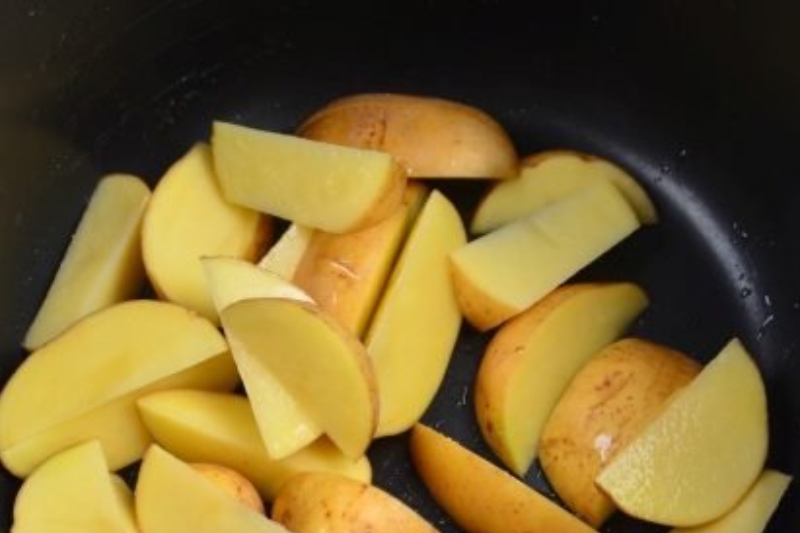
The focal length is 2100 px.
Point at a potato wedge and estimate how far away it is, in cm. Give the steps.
Position in the image: (417, 319)
Opposite edges: (394, 434), (442, 195)
Apparent size = √((442 - 394)² + (434 - 195)²) = 244 px
Real size ≈ 6.8 cm
Depth = focal length × real size / apparent size = 2100 × 6.8 / 244 = 58.5 cm
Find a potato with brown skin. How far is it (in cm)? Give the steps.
Position in the image: (417, 135)
Opposite edges: (310, 115), (514, 154)
Apparent size = √((514 - 310)² + (154 - 115)²) = 208 px
Real size ≈ 6.0 cm
Depth = focal length × real size / apparent size = 2100 × 6.0 / 208 = 60.6 cm
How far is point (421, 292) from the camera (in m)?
0.584
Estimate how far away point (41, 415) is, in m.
0.561
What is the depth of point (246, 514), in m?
0.535
